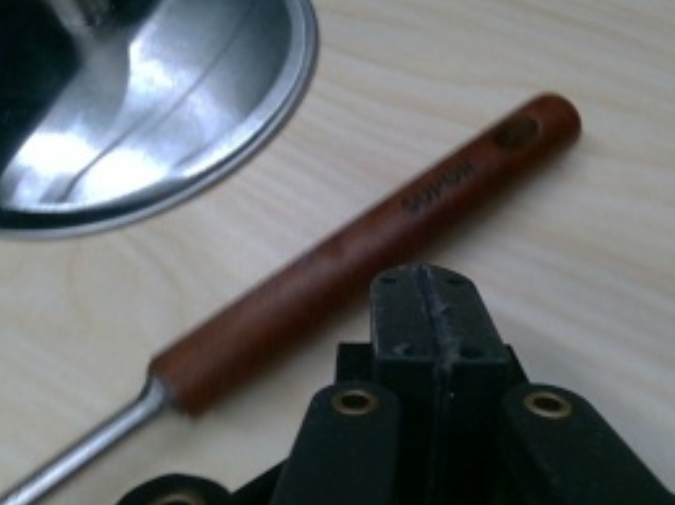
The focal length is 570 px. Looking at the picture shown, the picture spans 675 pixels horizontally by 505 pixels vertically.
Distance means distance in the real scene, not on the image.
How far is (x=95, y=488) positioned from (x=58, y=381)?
2.9 cm

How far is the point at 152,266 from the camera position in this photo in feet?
0.509

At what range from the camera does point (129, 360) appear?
142 millimetres

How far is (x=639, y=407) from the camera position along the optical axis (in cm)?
12.1

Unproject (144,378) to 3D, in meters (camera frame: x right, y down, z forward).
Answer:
(-0.047, 0.031, 0.138)

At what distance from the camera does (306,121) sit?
17.7cm

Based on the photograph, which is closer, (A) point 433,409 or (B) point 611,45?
(A) point 433,409

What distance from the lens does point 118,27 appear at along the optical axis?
197 mm

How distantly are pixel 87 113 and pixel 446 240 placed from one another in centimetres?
11.9

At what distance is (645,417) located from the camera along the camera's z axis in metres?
0.120

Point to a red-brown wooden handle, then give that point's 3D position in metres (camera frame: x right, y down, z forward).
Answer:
(358, 256), at (0.005, 0.001, 0.134)

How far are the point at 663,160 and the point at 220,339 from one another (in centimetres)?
12.8

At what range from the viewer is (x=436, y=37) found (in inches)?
7.49

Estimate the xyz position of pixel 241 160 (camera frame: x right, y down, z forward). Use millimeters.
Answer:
(-28, -27, 170)

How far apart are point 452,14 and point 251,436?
15.3 centimetres

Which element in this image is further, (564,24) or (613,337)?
(564,24)

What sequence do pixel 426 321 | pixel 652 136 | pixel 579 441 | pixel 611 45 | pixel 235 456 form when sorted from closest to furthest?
pixel 579 441
pixel 426 321
pixel 235 456
pixel 652 136
pixel 611 45

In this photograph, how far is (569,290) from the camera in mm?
137
